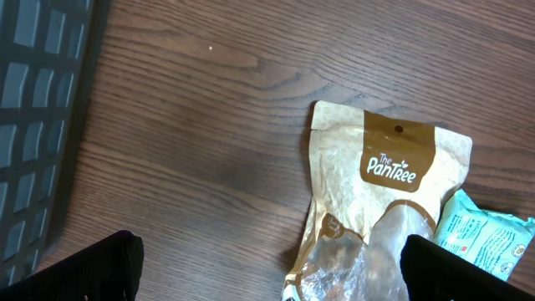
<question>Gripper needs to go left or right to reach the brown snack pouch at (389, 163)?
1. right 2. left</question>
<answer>1</answer>
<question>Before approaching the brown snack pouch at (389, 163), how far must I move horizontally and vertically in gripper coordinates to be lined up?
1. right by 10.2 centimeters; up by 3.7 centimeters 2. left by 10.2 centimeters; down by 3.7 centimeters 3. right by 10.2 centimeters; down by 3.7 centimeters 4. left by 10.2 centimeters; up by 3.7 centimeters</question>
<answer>3</answer>
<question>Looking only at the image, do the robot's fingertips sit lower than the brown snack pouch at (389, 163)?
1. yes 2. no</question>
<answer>1</answer>
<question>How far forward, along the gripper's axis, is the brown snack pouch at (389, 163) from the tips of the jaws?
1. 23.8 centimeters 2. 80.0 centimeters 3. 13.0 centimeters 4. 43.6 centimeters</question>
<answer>3</answer>
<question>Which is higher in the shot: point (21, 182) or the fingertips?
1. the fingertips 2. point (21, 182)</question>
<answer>2</answer>
